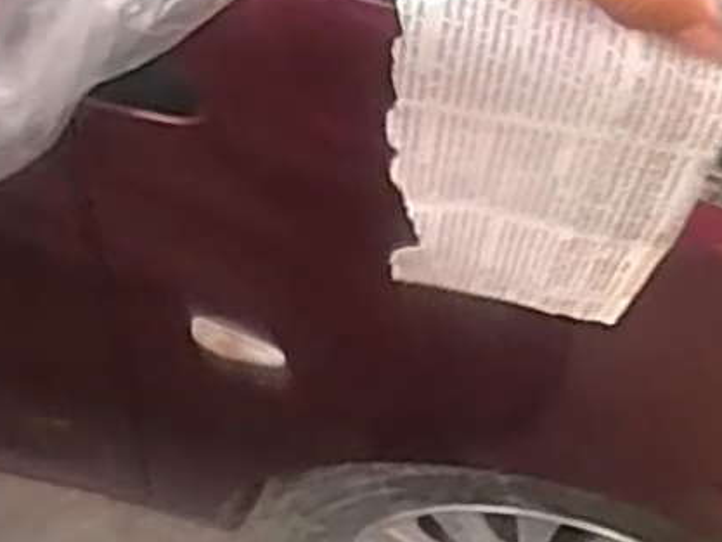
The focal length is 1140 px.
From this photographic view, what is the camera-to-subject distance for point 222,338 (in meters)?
0.998

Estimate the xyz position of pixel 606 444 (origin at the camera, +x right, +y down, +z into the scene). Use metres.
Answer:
(0.241, 0.170, 1.108)

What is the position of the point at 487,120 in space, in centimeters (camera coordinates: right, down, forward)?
(3.9, -4.6, 34.4)

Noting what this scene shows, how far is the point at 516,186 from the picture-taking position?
1.232ft

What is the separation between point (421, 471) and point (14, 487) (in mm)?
862

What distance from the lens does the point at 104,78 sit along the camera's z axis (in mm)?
848

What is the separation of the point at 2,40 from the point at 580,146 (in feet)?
1.838

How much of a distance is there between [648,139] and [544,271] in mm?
102

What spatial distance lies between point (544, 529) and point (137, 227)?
50.8 cm

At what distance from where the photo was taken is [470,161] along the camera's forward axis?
0.368 meters

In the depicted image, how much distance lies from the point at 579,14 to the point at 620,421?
84.9 cm

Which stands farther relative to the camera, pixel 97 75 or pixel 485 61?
pixel 97 75

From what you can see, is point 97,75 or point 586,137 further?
point 97,75

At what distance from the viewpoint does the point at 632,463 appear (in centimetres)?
109.3

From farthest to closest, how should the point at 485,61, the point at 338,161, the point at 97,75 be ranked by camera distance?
the point at 338,161, the point at 97,75, the point at 485,61

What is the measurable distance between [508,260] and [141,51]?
0.477 metres

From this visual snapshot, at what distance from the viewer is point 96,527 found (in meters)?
1.700

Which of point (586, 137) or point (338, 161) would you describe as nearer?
point (586, 137)

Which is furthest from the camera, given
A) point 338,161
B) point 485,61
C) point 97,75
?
point 338,161

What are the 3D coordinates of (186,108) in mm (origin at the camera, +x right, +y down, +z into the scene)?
(-128, -122, 872)

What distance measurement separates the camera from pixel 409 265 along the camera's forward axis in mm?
463

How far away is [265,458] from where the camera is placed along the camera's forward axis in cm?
123.0

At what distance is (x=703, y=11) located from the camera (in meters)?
0.289
